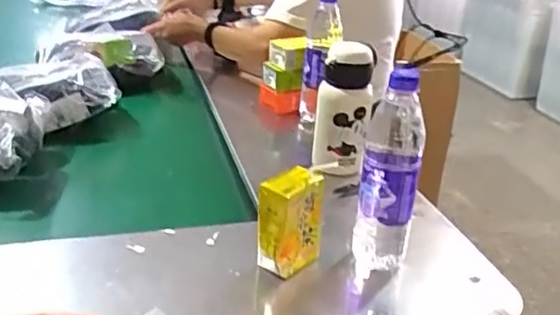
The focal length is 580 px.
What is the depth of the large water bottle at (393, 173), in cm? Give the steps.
Endpoints: (397, 64), (369, 276)
True size ~ 23.9 cm
Size in the image = sqrt((397 - 369)**2 + (276 - 64)**2) = 214 px
Distance = focal length * true size / size in the image = 580 * 23.9 / 214 = 64.8 cm
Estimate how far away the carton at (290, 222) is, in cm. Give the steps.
Endpoints: (293, 167), (286, 279)
True size ~ 12.7 cm
Size in the image = sqrt((293 - 286)**2 + (279 - 167)**2) = 112 px
Distance = focal length * true size / size in the image = 580 * 12.7 / 112 = 65.8 cm
